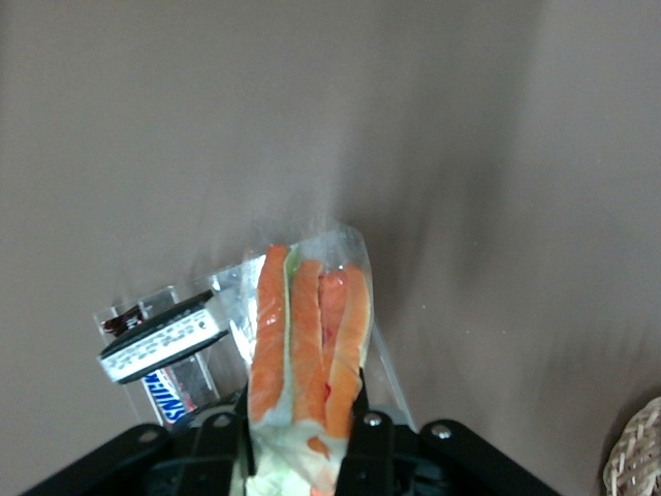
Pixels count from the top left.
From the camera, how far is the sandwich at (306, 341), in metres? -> Estimated at 0.129 metres.
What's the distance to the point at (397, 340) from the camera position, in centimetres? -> Approximately 37.1 centimetres.
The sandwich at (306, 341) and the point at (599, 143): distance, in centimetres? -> That's roughly 34.5 centimetres.
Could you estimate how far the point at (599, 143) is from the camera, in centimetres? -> Its depth is about 34.4 centimetres.
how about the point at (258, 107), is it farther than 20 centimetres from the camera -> yes
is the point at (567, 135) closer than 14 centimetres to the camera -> no
